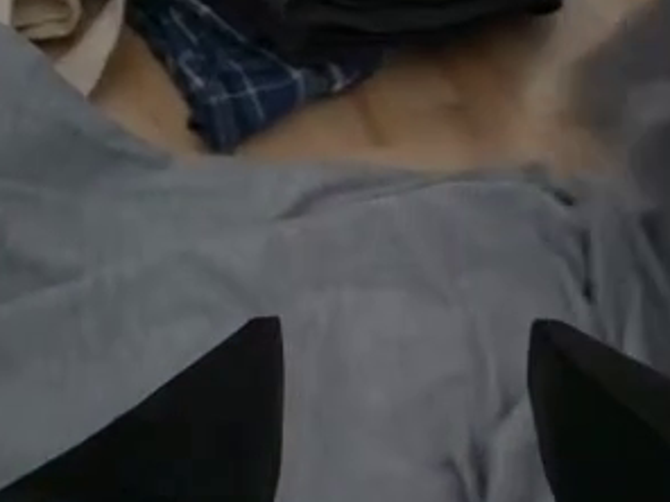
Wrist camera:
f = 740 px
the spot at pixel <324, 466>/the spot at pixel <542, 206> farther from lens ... the spot at pixel <542, 206>
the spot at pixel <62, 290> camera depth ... 0.287 m
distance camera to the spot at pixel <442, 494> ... 0.258 m
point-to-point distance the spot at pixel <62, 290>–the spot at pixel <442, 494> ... 0.162 m
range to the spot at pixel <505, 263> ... 0.332 m
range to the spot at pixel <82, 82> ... 0.360 m
